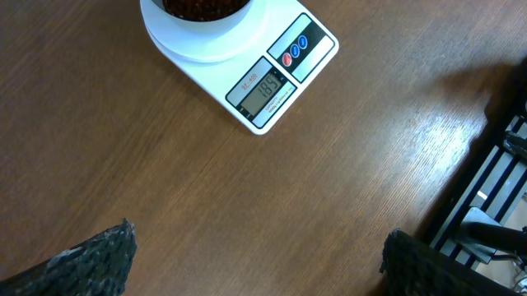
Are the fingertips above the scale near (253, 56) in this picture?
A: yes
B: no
B: no
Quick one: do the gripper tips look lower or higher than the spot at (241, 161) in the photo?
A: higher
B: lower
B: lower
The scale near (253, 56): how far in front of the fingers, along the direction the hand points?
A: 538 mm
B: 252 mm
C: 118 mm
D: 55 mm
B: 252 mm
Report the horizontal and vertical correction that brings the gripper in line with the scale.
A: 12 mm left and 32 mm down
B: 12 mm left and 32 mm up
B: 12 mm left and 32 mm up
